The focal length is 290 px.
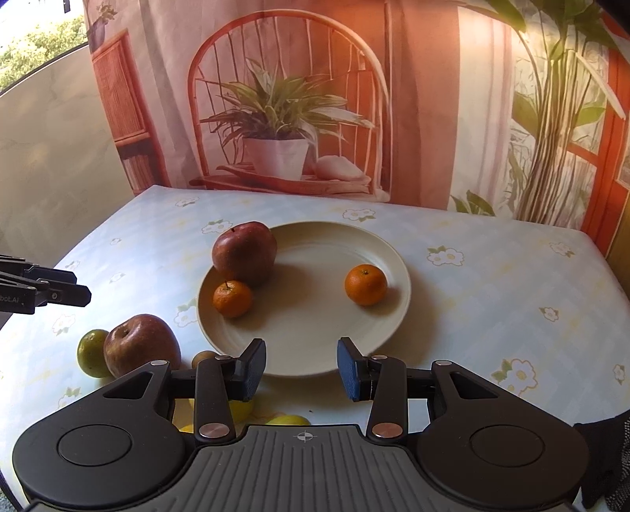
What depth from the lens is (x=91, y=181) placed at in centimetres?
81.9

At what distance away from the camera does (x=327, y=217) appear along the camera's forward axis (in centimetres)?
39.5

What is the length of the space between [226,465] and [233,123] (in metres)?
0.591

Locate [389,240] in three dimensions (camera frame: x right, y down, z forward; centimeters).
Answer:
(10.6, -4.3, 34.1)

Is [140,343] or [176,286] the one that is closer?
[140,343]

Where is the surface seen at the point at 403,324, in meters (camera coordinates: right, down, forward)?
(0.090, 0.043, 0.247)

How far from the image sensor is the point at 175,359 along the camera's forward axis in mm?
215

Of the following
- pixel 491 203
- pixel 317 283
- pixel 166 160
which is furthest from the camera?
pixel 166 160

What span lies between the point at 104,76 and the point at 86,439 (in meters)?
0.850

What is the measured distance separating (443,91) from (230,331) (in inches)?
17.53

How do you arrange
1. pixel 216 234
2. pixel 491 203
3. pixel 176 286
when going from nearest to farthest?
pixel 176 286 < pixel 216 234 < pixel 491 203

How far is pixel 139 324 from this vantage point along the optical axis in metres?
0.204

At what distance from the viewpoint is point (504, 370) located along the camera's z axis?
0.634 ft

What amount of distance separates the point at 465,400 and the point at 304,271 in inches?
9.86

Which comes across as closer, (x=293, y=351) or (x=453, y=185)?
(x=293, y=351)

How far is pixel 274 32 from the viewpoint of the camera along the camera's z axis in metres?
0.360

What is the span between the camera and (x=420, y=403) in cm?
18.0

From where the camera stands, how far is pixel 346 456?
50 millimetres

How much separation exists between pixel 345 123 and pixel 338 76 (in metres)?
0.084

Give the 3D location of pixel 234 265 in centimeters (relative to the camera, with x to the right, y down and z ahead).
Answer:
(-6.1, -1.0, 26.6)

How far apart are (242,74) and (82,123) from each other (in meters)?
0.695

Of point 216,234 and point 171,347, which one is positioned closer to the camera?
point 171,347

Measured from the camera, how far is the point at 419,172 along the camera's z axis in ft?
1.510
